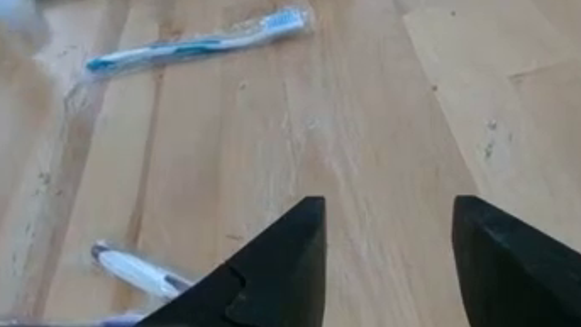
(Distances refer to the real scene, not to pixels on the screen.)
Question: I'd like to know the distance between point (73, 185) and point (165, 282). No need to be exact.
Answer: 12 cm

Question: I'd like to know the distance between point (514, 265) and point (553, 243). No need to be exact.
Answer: 1 cm

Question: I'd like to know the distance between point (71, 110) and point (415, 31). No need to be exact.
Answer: 26 cm

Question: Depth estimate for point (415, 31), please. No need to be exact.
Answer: 39 cm

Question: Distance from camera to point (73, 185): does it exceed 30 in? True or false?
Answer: False

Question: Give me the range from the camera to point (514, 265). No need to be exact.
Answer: 8 cm

